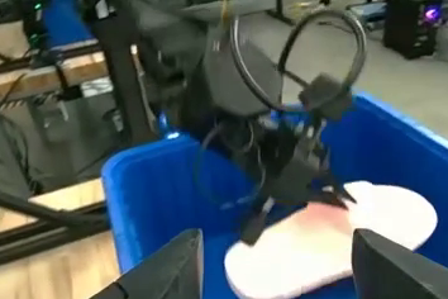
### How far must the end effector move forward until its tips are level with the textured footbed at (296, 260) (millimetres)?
~285 mm.

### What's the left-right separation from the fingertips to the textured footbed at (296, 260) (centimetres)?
Right 4.1 cm.

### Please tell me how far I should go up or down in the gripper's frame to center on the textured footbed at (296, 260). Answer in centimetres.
Down 18.4 cm.

